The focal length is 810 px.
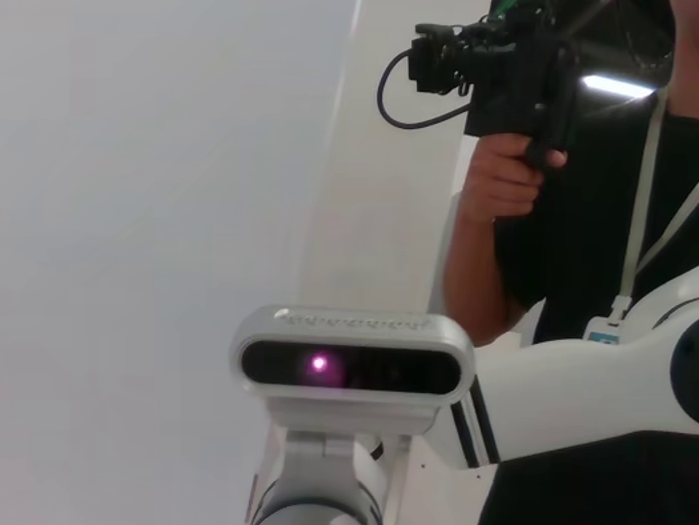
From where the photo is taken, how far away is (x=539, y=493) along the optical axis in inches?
32.06

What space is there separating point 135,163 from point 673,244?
0.476 m

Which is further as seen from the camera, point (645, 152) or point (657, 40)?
point (657, 40)

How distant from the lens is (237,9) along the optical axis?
2.280 feet

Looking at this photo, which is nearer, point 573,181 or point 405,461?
point 573,181

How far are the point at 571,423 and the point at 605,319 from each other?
293 mm

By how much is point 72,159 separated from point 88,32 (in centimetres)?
10.8

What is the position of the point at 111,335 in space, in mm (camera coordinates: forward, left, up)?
(669, 198, -61)

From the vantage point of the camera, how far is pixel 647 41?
1272 millimetres

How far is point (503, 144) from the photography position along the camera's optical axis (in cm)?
70.5

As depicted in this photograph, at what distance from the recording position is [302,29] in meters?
0.698

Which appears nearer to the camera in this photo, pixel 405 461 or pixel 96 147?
pixel 96 147

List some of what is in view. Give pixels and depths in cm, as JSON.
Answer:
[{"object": "person", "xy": [606, 213], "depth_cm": 78.4}]

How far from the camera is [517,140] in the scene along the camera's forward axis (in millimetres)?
698

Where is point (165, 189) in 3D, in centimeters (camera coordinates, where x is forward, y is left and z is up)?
(67.9, 15.5, 6.1)

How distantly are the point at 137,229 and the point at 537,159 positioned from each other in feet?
1.123

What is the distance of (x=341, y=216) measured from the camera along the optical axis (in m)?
1.426

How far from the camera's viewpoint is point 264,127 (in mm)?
688
